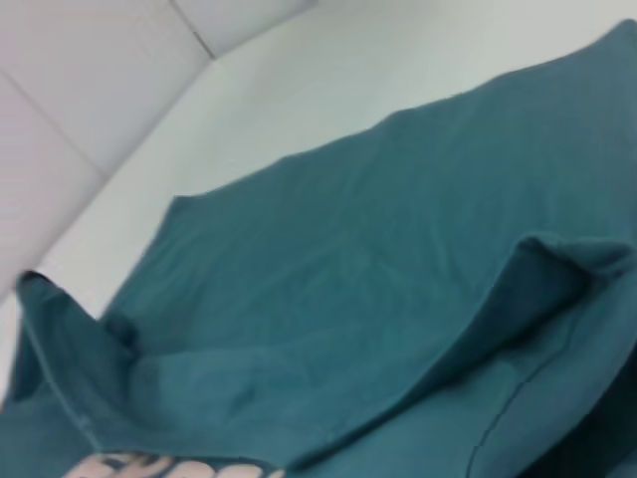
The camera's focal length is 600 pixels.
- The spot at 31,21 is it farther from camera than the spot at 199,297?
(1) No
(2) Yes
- 2
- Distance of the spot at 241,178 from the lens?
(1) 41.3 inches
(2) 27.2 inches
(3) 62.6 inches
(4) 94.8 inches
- 2
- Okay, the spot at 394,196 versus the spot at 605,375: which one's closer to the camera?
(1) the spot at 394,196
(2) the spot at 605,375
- 2
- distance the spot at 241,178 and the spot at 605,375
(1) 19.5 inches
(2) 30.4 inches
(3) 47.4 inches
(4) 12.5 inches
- 1
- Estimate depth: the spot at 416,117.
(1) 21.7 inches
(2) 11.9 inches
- 1
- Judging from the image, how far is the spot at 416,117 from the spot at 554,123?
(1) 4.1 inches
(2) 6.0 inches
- 2
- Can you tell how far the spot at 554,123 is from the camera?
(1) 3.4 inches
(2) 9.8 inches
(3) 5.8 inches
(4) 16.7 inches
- 4
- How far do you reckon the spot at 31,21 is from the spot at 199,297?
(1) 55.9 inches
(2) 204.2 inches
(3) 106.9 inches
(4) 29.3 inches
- 4
